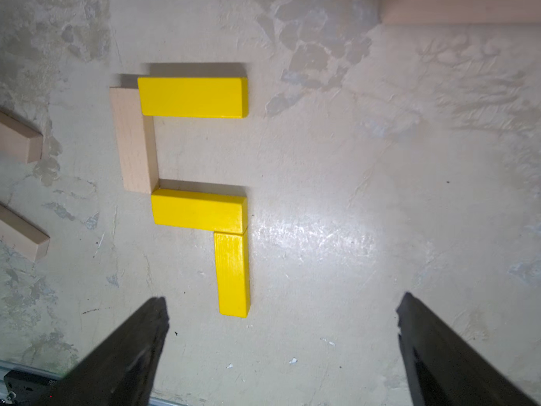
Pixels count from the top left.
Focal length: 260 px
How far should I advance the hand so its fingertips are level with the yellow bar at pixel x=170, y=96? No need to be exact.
About 16cm
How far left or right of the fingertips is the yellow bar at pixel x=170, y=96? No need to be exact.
Left by 10cm
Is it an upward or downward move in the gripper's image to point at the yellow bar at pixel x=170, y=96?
Up
